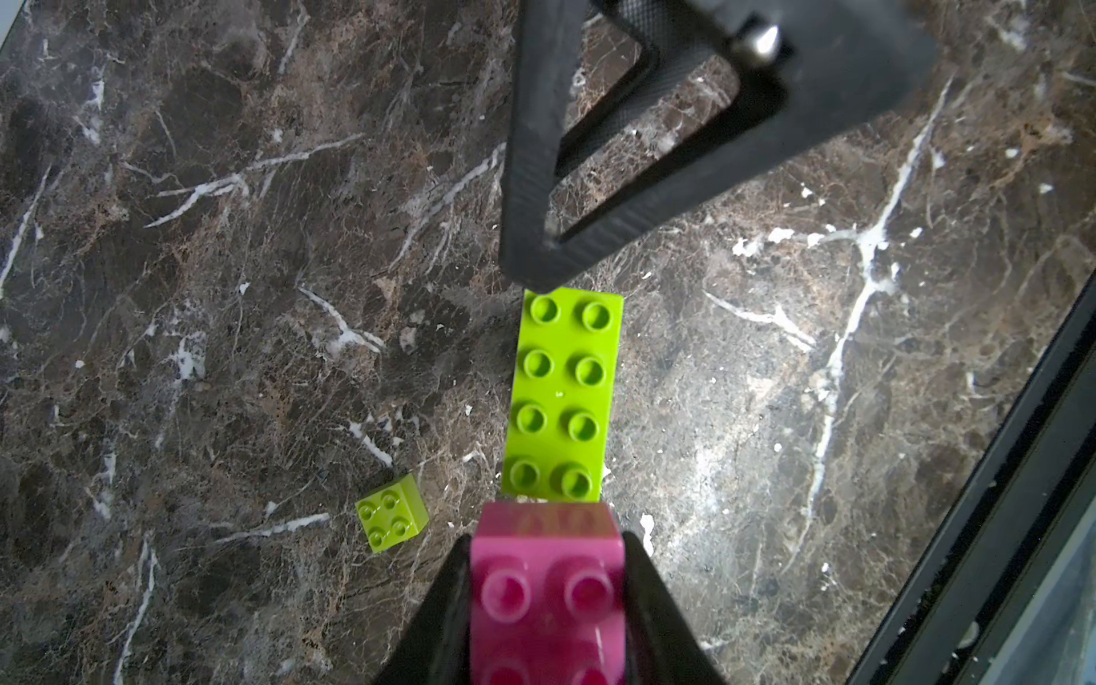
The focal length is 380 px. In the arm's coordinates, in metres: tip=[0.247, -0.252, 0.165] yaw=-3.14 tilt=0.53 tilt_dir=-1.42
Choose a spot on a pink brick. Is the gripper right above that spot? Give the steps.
Pink brick: at (546, 550)
Going straight down, the gripper lands at: (538, 549)
Gap right in the image ≈ 0.003 m
Gap up in the image ≈ 0.011 m
Image right, in the arm's axes = (cos(yaw), sin(yaw)) = (cos(-3.14), sin(-3.14)) = (-1.000, -0.002)
Image up, in the arm's axes = (-sin(yaw), cos(yaw)) = (0.002, -1.000)
Move = gap right × image right + gap up × image up = 0.003 × (-1.000, -0.002) + 0.011 × (0.002, -1.000) = (-0.003, -0.011) m
Goal = tip + move = (0.247, -0.252) + (-0.003, -0.011) = (0.244, -0.263) m
Distance to move = √((-0.003)² + (-0.011)²) = 0.011 m
Lined up (within 0.02 m)? 0.011 < 0.02, so yes
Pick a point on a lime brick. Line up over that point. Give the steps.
Lime brick: at (568, 338)
Going straight down, the gripper lands at: (538, 549)
Gap right in the image ≈ 0.007 m
Gap up in the image ≈ 0.050 m
Image right, in the arm's axes = (cos(yaw), sin(yaw)) = (cos(-3.14), sin(-3.14)) = (-1.000, -0.002)
Image up, in the arm's axes = (-sin(yaw), cos(yaw)) = (0.002, -1.000)
Move = gap right × image right + gap up × image up = 0.007 × (-1.000, -0.002) + 0.050 × (0.002, -1.000) = (-0.007, -0.050) m
Goal = tip + move = (0.247, -0.252) + (-0.007, -0.050) = (0.240, -0.302) m
Distance to move = √((-0.007)² + (-0.050)²) = 0.050 m
Lined up before moving (within 0.02 m)? 0.050 ≥ 0.02, so no
